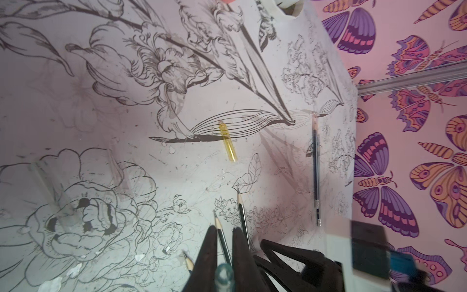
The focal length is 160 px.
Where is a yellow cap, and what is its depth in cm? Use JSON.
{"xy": [228, 141], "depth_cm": 21.1}
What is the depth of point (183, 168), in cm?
17.2
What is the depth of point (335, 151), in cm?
48.1
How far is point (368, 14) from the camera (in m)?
0.418
